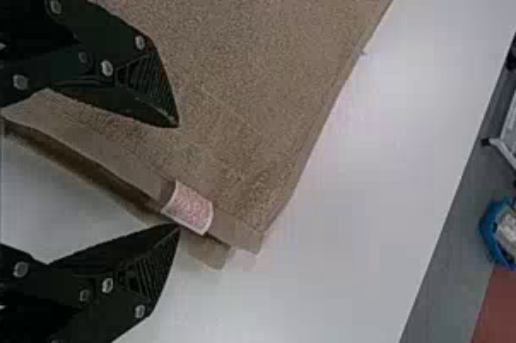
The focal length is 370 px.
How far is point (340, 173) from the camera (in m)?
0.289
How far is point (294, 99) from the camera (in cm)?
26.4
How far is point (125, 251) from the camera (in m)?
0.148
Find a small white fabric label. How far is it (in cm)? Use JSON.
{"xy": [190, 209], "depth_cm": 20.2}
